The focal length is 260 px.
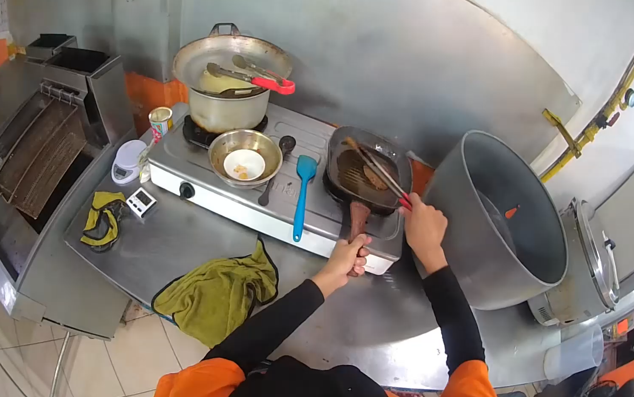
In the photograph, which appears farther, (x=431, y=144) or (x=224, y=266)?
(x=431, y=144)

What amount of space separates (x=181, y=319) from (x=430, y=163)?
0.93 m

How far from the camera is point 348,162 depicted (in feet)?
2.30

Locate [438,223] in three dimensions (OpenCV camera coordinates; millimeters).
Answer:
(228, 49, 453)

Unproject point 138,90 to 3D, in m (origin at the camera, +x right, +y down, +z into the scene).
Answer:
(-0.749, -0.445, 0.839)

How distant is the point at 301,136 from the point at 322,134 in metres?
0.07

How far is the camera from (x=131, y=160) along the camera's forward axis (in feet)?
2.05

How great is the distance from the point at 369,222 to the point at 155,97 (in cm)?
93.9

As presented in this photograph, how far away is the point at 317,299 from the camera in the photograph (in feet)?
1.38

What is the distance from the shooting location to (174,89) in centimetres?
84.4

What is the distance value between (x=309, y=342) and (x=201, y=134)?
0.61 meters

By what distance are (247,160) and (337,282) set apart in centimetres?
34.8

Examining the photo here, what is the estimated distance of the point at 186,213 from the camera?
2.045 ft

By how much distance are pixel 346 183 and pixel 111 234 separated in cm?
62.3

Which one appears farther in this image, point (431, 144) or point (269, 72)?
point (431, 144)

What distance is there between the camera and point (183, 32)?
694 millimetres

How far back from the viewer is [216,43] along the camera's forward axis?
23.20 inches

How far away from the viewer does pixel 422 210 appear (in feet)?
1.54

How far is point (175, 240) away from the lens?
58.4 cm

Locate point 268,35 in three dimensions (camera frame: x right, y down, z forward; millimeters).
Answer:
(-146, -490, 672)
